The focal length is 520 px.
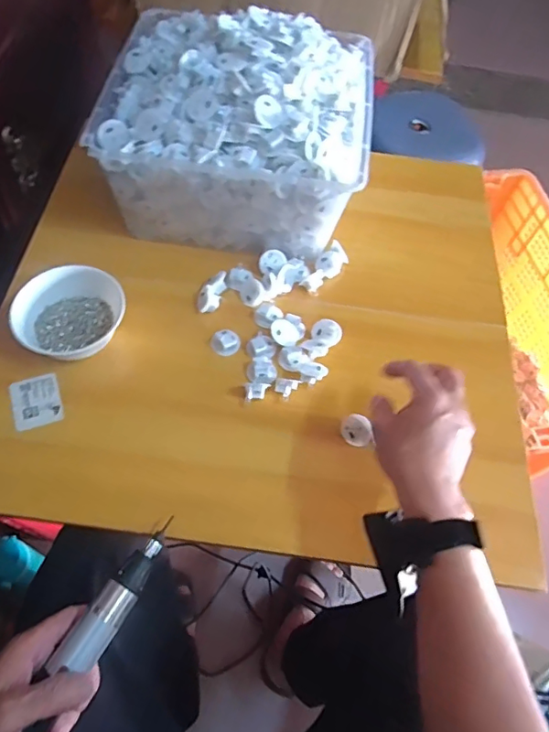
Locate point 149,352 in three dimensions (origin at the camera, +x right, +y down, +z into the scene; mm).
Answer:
(-141, -15, 575)

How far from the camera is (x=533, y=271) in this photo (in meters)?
1.069

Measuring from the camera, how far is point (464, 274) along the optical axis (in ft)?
2.263

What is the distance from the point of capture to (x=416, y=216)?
2.436ft

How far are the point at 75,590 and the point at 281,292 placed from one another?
389mm

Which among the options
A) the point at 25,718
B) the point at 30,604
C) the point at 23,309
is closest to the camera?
the point at 25,718

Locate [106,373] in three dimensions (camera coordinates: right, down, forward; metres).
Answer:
(-0.185, 0.009, 0.561)

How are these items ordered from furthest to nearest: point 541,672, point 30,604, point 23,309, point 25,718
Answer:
point 541,672
point 23,309
point 30,604
point 25,718

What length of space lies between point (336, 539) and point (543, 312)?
30.77 inches

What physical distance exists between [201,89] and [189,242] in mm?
170

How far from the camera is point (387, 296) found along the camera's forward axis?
66.5 centimetres

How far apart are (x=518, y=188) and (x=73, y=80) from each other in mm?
838

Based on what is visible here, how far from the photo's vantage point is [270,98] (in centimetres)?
53.9

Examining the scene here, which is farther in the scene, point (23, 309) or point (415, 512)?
point (23, 309)

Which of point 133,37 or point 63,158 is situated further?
point 63,158

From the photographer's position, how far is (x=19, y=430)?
1.703ft

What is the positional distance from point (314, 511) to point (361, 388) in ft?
0.479

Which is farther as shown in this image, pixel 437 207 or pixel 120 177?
pixel 437 207

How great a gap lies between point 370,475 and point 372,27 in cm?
62.8

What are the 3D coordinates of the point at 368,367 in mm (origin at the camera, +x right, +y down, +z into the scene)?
(102, 2, 582)

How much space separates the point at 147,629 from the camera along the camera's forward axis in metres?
0.512

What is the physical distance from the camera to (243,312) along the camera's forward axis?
61.2 cm

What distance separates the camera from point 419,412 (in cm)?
44.9
